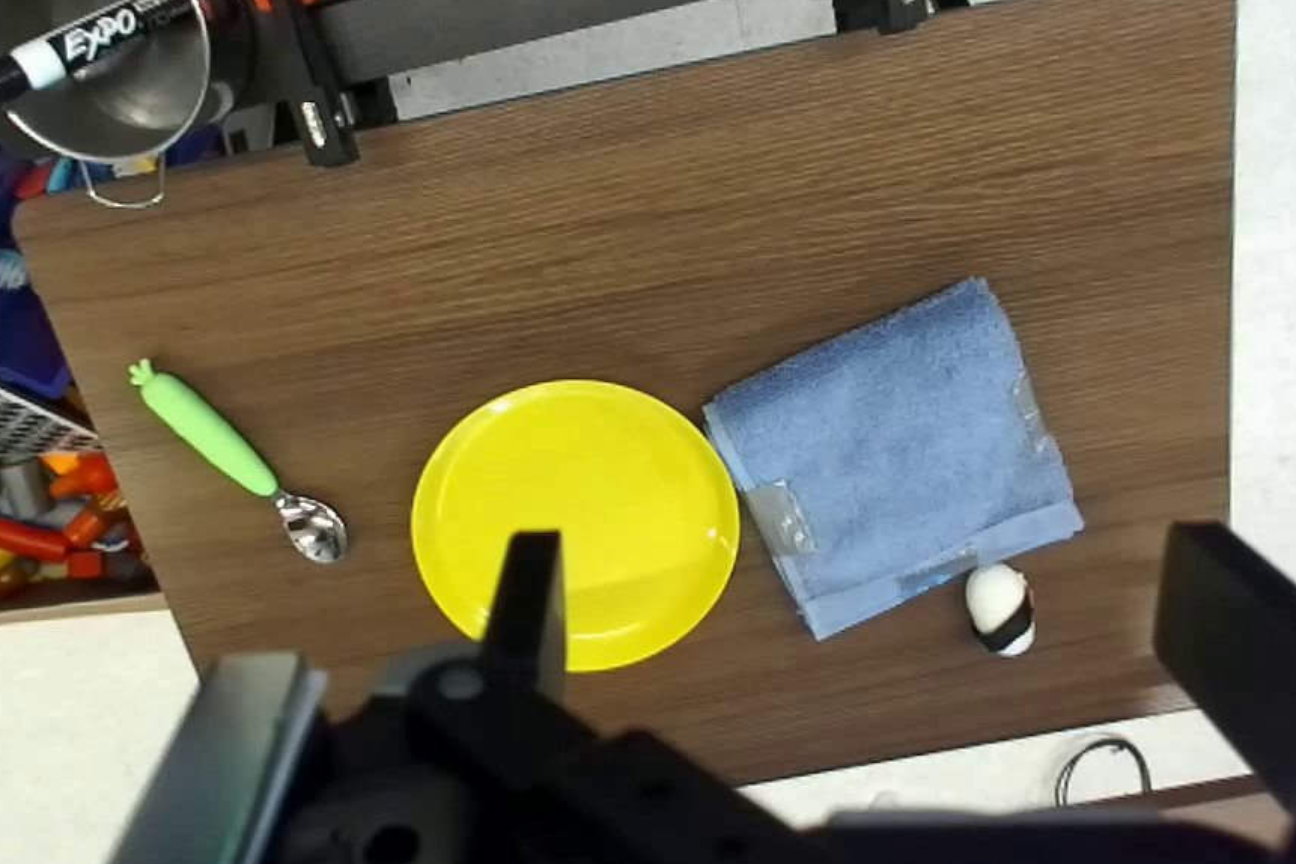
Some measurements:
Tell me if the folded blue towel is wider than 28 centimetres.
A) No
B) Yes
A) No
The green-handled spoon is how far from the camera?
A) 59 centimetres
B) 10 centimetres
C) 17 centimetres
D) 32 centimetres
A) 59 centimetres
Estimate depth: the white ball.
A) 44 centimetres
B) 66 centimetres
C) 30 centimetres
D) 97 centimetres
B) 66 centimetres
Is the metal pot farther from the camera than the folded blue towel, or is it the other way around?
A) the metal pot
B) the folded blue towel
B) the folded blue towel
